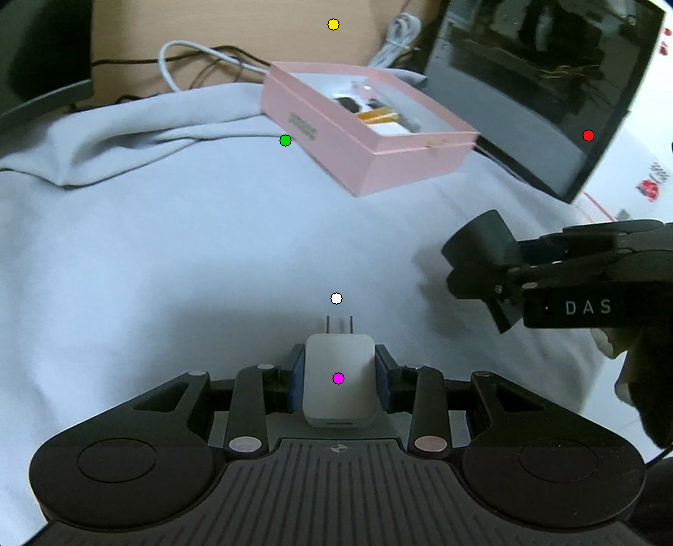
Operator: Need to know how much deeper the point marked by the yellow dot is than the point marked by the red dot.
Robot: Behind the point marked by the red dot, at a greater camera distance, sits the point marked by the yellow dot, by 2.9in.
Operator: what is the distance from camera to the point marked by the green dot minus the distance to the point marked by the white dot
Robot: The distance from the camera to the point marked by the green dot exceeds that to the point marked by the white dot by 4.6in.
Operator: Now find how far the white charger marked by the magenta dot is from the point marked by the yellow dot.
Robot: Measured point to point, the point marked by the yellow dot and the white charger marked by the magenta dot are 20.9in apart.
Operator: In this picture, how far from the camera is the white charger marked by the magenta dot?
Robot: In this image, the depth of the white charger marked by the magenta dot is roughly 5.1in.
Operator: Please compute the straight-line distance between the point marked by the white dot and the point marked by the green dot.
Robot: The distance separating the point marked by the white dot and the point marked by the green dot is roughly 8.3in.
